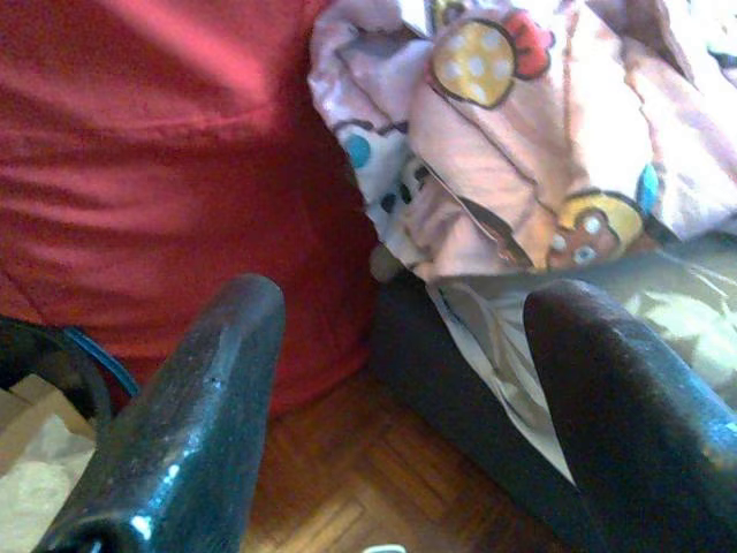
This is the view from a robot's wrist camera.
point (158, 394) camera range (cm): 6.2
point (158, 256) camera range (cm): 39.4
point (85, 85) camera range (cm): 26.6
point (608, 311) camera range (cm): 8.0
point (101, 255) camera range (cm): 36.1
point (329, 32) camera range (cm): 36.9
